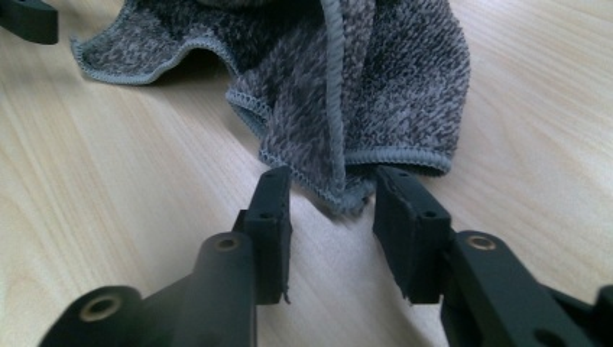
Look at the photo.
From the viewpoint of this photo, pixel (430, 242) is 7.0 centimeters away.
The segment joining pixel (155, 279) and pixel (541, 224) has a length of 13.4 centimeters.
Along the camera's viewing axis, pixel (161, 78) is 16.1 centimeters out.
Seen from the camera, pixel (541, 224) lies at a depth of 10.9 centimeters.
